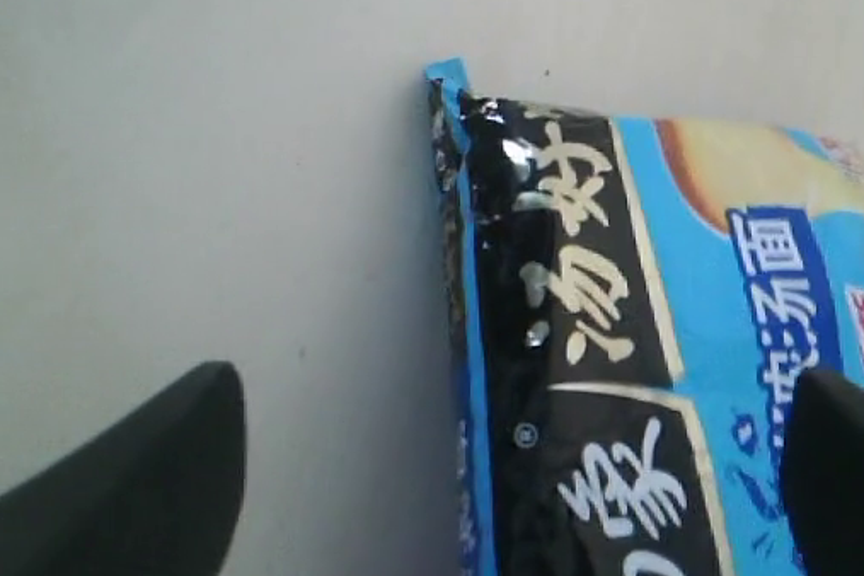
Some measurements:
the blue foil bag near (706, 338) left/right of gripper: Right.
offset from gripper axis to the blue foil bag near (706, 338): Right 4.0 cm / down 2.2 cm.
